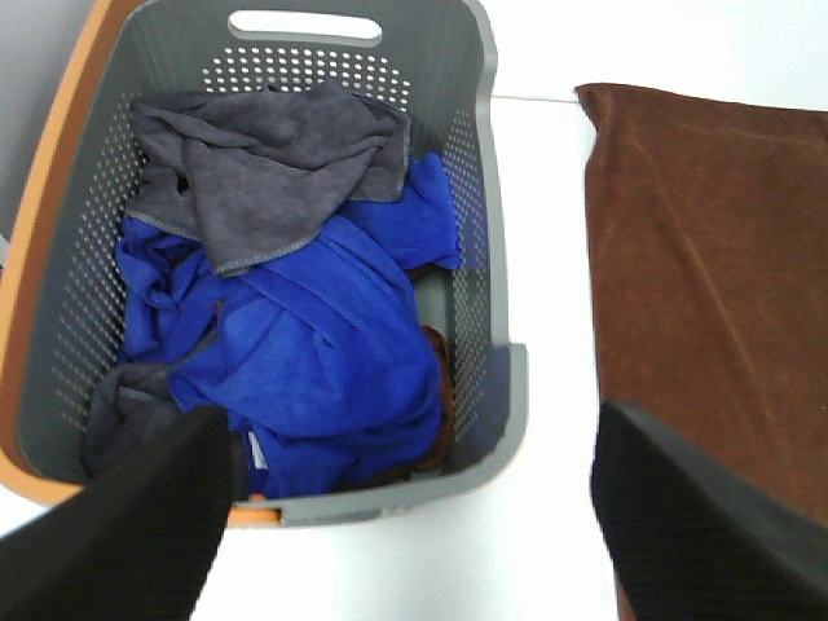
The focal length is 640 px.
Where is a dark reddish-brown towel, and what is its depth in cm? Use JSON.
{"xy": [708, 190], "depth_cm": 65.0}
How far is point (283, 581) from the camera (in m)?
0.450
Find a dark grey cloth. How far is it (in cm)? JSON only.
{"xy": [249, 171], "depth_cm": 49.8}
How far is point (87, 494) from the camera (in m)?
0.085
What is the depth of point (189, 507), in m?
0.099
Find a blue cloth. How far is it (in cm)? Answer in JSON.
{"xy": [320, 365], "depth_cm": 44.0}
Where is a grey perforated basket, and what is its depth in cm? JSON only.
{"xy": [430, 65], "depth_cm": 51.8}
